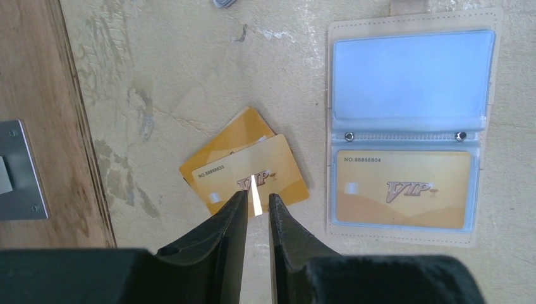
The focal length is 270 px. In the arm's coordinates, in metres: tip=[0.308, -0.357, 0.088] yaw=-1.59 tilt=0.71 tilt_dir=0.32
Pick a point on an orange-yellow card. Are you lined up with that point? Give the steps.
Orange-yellow card: pixel (246, 131)
Where the gripper would land if lowered straight down: (284, 172)
Offset right in the image ≈ -0.030 m
Offset up in the image ≈ 0.029 m
Image right, in the arm's axes = (cos(yaw), sin(yaw)) = (cos(-1.59), sin(-1.59)) = (-0.019, -1.000)
Image up, in the arm's axes = (-sin(yaw), cos(yaw)) = (1.000, -0.019)
Move = offset right × image right + offset up × image up = -0.030 × (-0.019, -1.000) + 0.029 × (1.000, -0.019) = (0.030, 0.029) m
Goal = tip + move = (0.308, -0.357) + (0.030, 0.029) = (0.338, -0.328) m
Length of the move = √(0.030² + 0.029²) = 0.042 m
Lined up (within 0.02 m)? 0.042 ≥ 0.02, so no
